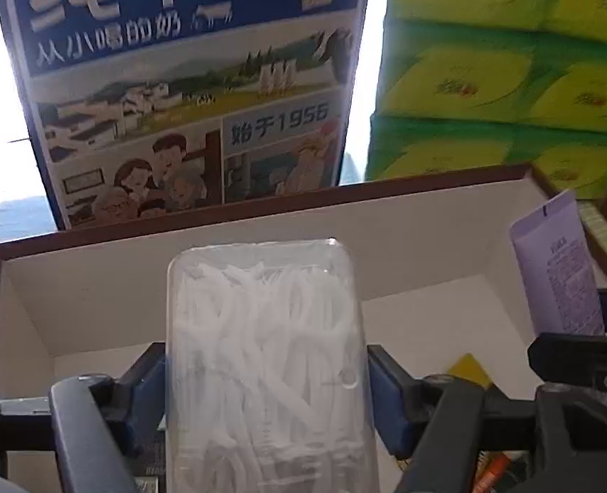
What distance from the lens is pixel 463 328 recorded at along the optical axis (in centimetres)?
37.9

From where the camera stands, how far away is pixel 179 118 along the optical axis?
306 mm

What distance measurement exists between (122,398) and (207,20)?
0.23 meters

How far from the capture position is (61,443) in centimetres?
7.4

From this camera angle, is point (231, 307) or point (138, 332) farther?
point (138, 332)

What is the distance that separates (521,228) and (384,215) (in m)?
0.16

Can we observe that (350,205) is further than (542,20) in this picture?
No

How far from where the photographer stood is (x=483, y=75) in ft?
1.27

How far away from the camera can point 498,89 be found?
395mm

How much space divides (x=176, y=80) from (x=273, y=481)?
237 mm

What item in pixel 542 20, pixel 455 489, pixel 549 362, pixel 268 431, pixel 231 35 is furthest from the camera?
pixel 542 20

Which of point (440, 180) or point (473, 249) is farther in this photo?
point (473, 249)

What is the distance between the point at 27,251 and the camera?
258 millimetres

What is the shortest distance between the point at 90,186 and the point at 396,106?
0.778 ft

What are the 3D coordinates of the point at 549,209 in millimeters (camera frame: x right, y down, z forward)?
(90, -13, 178)

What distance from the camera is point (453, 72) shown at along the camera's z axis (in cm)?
38.4

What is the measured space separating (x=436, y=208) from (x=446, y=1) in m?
0.15

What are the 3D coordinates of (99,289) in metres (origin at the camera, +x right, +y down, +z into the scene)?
(-0.119, 0.026, 0.295)

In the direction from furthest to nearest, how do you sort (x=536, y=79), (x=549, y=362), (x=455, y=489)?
(x=536, y=79) → (x=549, y=362) → (x=455, y=489)

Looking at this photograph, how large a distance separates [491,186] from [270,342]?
25.1 cm

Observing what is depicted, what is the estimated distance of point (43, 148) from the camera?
270 millimetres

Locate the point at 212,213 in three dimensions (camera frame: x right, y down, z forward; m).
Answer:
(-0.049, -0.018, 0.283)

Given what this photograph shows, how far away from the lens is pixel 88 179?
300 millimetres
